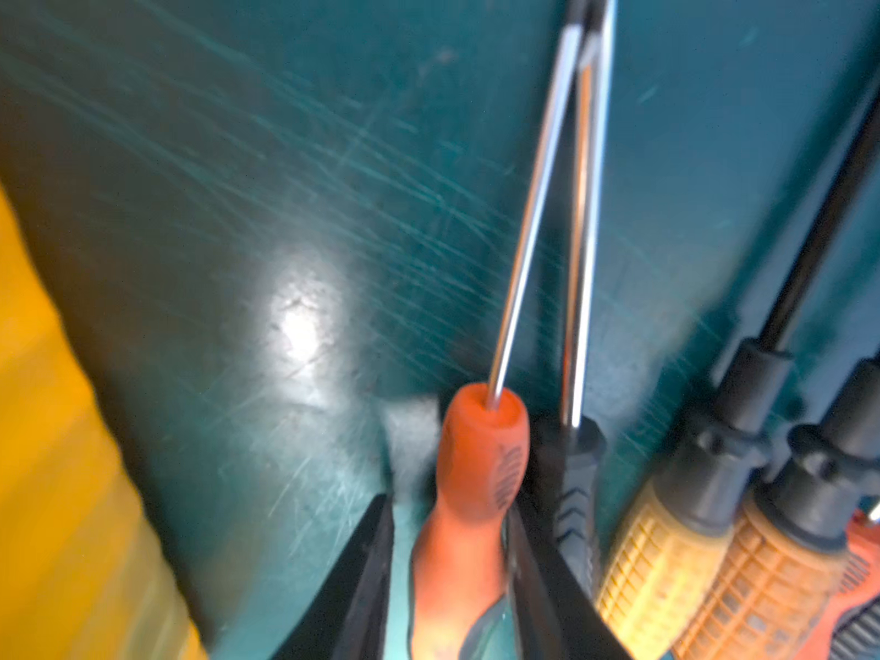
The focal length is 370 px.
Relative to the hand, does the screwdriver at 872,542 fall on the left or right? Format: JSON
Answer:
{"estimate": "right"}
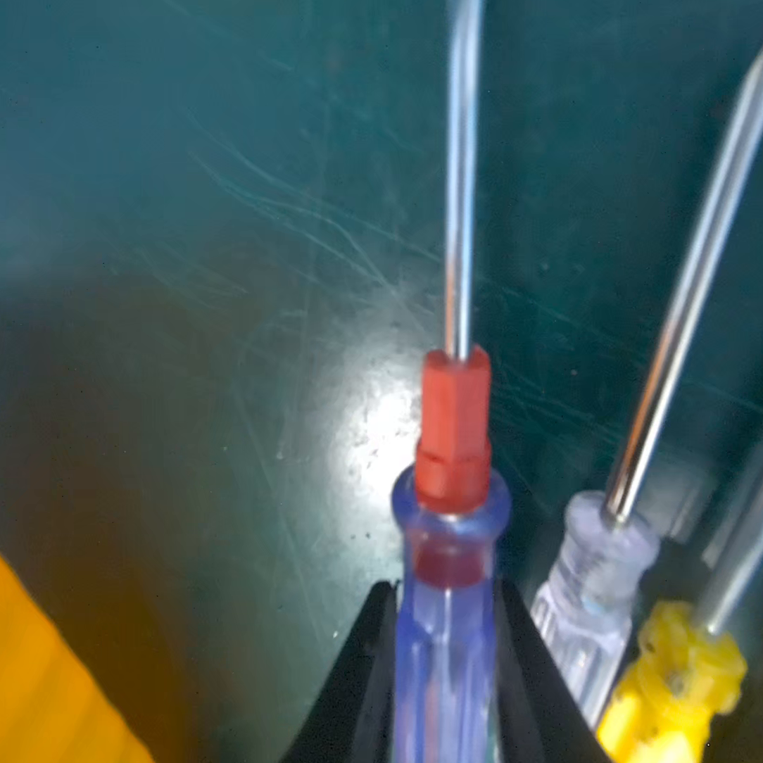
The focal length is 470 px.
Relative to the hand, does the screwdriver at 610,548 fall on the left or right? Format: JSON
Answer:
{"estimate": "right"}
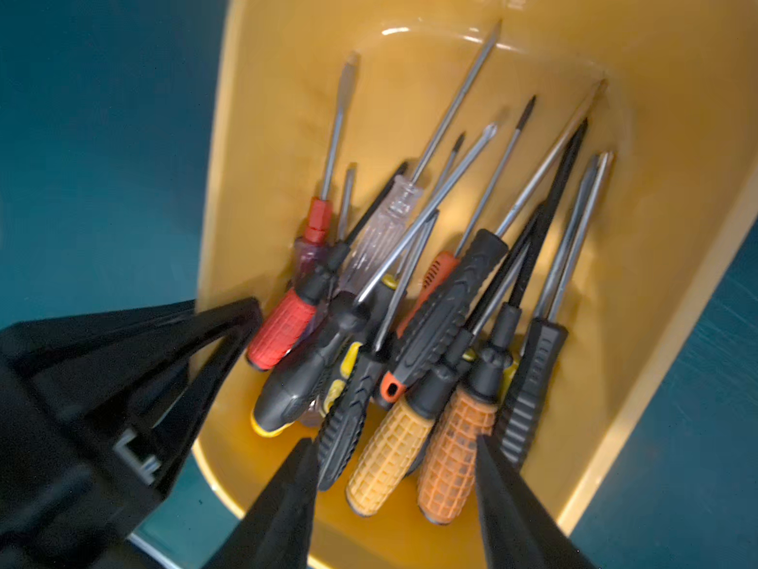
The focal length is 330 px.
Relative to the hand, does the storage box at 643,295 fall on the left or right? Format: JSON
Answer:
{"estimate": "right"}
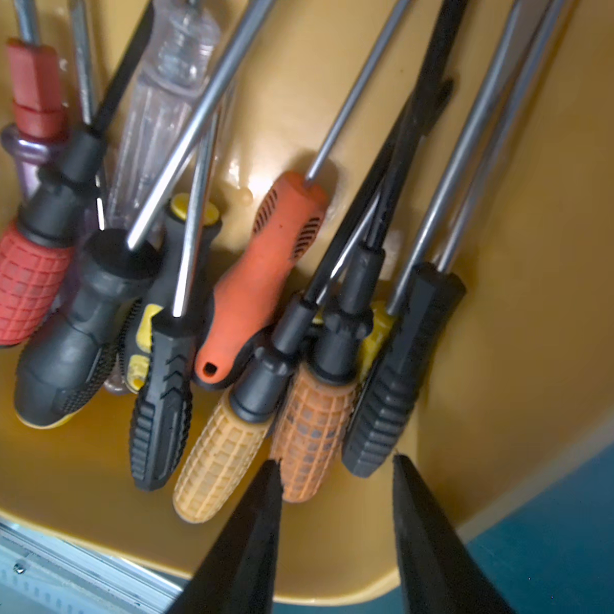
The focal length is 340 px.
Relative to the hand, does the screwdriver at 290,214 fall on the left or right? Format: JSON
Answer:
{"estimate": "left"}
